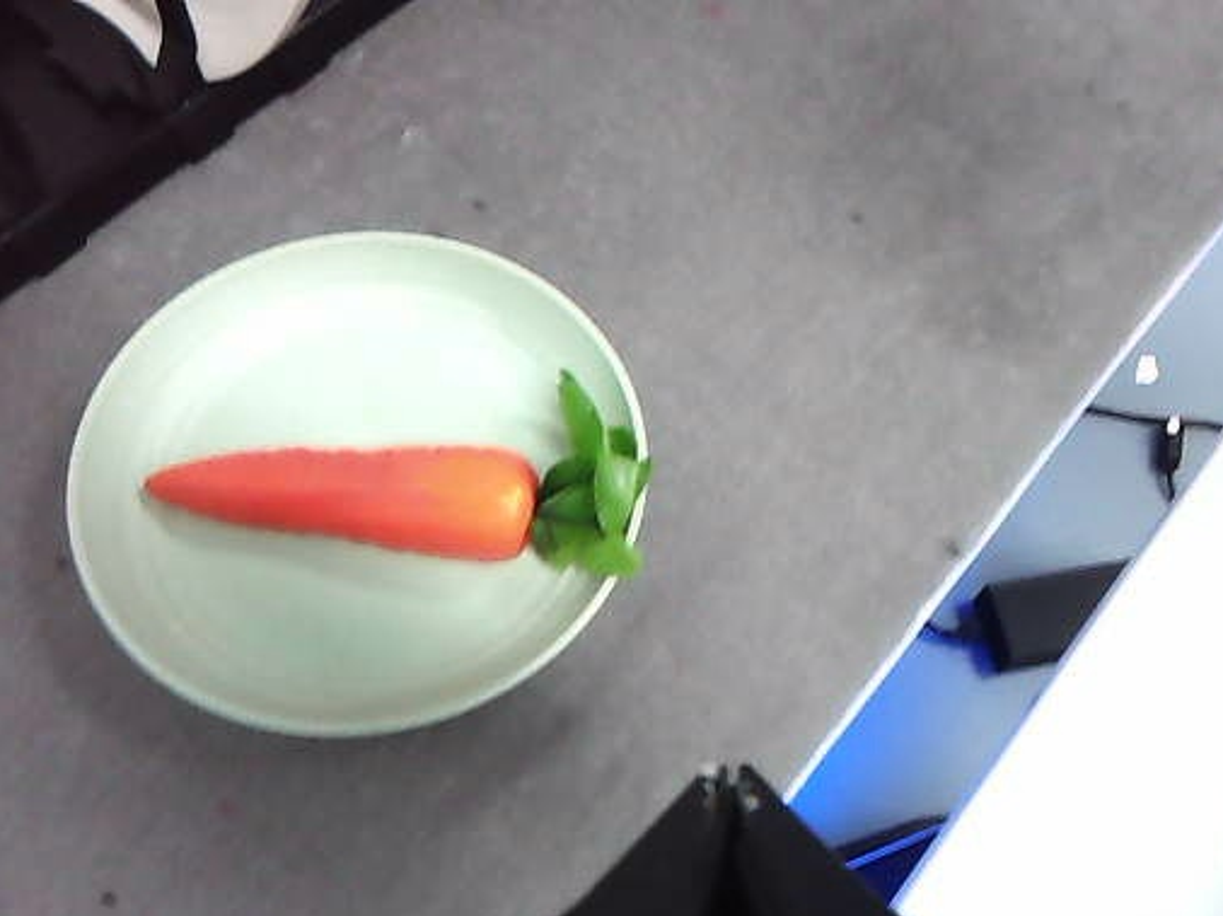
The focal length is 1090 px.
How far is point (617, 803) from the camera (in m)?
0.383
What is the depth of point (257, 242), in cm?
45.4
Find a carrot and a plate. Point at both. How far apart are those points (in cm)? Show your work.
Carrot: pixel (438, 501), depth ≈ 38.4 cm
Plate: pixel (342, 339), depth ≈ 42.8 cm
Offset in the image plane ≈ 8.2 cm
Depth offset = 42.8 - 38.4 = 4.4 cm
Straight-line distance = sqrt(offset in the image plane^2 + depth offset^2) = sqrt(8.2^2 + 4.4^2) = 9.3 cm
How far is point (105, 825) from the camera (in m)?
0.365
